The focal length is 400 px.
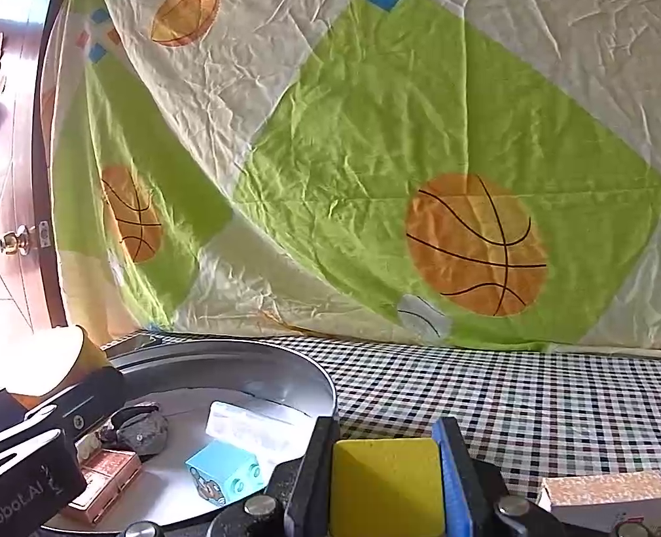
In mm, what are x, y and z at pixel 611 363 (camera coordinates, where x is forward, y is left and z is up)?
(365, -316, -99)

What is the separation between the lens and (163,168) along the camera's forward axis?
1.851 feet

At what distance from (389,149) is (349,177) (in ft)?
0.181

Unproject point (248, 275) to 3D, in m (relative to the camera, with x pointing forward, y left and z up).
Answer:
(0.550, 0.114, -0.008)

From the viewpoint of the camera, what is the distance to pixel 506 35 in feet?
1.164

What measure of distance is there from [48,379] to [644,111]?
52.6cm

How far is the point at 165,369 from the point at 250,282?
0.203 m

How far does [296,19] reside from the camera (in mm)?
438

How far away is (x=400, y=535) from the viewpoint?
7.8 centimetres

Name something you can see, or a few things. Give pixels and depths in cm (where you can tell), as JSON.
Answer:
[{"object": "grey stone", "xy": [142, 431], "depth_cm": 27.7}, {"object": "tray", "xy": [273, 370], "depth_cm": 34.9}, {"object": "blue block", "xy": [224, 473], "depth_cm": 21.4}, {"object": "basketball-print sheet", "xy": [477, 135], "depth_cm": 38.8}, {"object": "clear box", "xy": [241, 424]}, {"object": "yellow block", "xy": [385, 493], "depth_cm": 8.7}]

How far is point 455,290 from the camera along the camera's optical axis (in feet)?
1.419

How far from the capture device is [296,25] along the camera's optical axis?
43.9 cm

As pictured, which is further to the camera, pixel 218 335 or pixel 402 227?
pixel 218 335

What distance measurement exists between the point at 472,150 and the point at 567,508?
0.349 metres

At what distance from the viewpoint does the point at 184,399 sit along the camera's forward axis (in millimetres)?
367

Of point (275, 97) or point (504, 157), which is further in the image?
point (275, 97)

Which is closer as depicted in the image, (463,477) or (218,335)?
(463,477)

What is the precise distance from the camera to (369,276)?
0.478 meters
